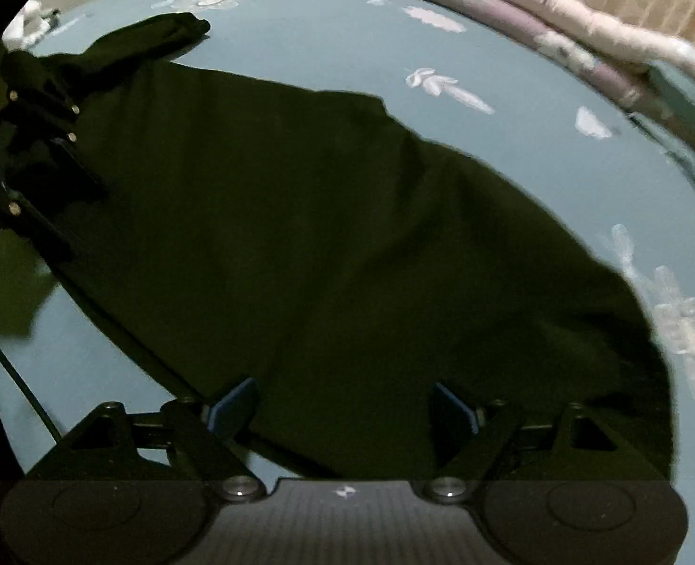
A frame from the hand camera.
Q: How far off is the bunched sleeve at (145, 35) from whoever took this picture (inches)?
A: Its depth is about 12.2 inches.
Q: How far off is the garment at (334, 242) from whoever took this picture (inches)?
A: Its depth is about 7.5 inches.
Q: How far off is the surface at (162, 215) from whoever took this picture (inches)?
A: Its depth is about 7.3 inches.
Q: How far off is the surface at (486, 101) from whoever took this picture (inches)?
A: Its depth is about 14.1 inches.
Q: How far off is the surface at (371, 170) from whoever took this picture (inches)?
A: Its depth is about 8.8 inches.
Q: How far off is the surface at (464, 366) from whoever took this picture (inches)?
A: Its depth is about 6.3 inches.
